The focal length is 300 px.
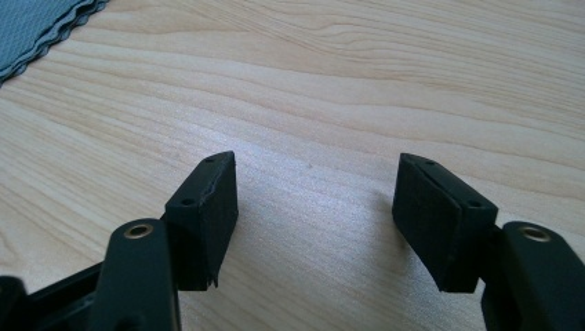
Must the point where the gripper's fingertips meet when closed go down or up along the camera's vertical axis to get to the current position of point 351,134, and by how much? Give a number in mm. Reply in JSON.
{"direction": "up", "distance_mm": 19}

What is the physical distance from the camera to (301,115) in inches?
5.03

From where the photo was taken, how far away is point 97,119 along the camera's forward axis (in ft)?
0.416

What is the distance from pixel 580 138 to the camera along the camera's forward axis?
0.123 meters

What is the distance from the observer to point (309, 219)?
10.5 centimetres

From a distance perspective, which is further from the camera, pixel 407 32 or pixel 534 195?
pixel 407 32

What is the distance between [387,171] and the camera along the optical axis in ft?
0.376

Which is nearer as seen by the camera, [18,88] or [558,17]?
[18,88]

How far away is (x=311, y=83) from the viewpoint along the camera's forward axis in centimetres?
13.7

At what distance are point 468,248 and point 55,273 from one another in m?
0.120

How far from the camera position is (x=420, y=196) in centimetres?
7.9

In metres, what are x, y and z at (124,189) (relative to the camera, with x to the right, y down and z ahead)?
(-0.062, 0.009, 0.111)

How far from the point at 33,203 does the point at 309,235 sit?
100mm

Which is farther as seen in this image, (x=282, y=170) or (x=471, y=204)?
(x=282, y=170)

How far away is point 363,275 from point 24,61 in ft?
0.582

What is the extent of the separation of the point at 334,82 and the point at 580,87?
11.3cm

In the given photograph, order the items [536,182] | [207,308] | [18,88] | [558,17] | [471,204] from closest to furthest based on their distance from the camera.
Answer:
[471,204] < [207,308] < [536,182] < [18,88] < [558,17]

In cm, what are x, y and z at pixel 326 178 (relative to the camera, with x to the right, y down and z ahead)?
(1.3, 0.5, 11.3)

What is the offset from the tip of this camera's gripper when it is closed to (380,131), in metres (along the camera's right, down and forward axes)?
(0.028, -0.020, 0.011)

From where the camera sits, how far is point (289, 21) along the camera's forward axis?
0.159 metres

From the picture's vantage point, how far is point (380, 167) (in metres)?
0.116

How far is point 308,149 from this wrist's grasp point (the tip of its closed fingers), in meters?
0.015

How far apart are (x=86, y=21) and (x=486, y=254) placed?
202 millimetres

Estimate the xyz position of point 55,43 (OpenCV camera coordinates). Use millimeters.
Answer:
(-119, -62, 150)

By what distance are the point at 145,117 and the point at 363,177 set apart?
0.307 ft

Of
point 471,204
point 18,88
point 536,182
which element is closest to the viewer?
point 471,204

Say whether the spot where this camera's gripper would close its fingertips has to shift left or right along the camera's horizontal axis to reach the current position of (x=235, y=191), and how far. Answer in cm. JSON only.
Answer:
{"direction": "left", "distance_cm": 2.8}
